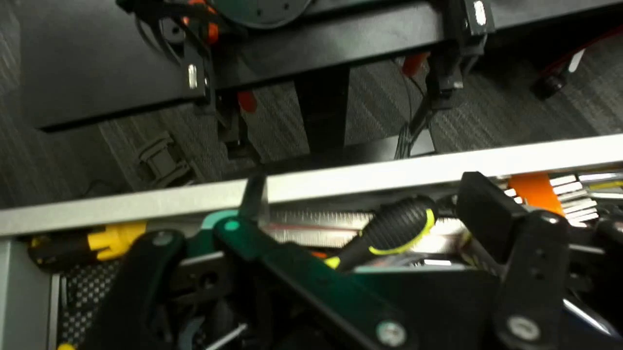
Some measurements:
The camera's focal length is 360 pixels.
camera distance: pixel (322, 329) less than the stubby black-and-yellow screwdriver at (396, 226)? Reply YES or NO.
YES
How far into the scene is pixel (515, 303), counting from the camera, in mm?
around 73 mm
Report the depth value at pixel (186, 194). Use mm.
around 290 mm
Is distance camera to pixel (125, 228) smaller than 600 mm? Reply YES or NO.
YES
